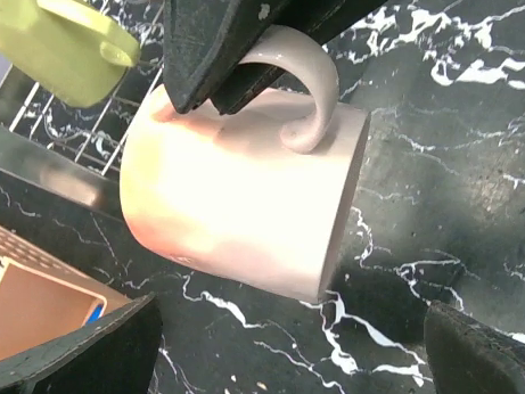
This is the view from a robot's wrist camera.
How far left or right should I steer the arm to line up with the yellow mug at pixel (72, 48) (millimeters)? left: 178 mm
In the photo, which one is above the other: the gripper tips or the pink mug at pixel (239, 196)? the pink mug at pixel (239, 196)
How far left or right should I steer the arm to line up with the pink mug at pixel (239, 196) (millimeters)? left: 18 mm
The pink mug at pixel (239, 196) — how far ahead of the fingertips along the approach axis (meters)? 0.036 m
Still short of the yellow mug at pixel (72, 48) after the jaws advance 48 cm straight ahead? no
